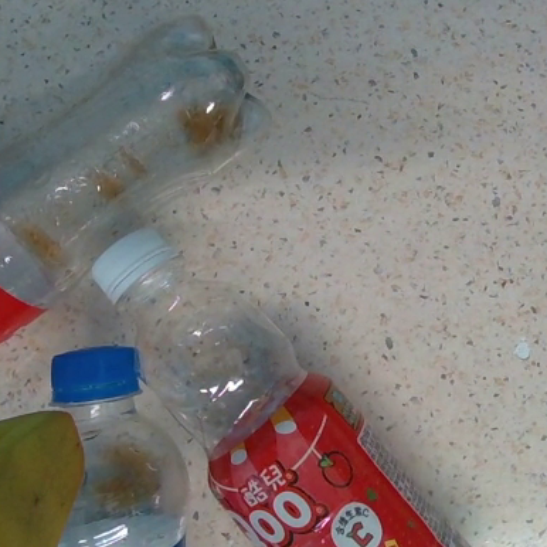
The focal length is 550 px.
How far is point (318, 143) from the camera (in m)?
0.26
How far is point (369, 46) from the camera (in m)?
0.27
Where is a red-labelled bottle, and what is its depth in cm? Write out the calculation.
Position in the image: (302, 474)
Edges: (214, 492), (336, 388)
Size in pixels = sqrt((336 - 214)^2 + (492 - 388)^2) = 160 px
Actual size ≈ 5.5 cm
Depth = focal length * actual size / size in pixels = 550 * 5.5 / 160 = 18.9 cm
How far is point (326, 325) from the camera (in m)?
0.25
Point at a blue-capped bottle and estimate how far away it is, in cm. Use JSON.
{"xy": [125, 530], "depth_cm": 18.2}
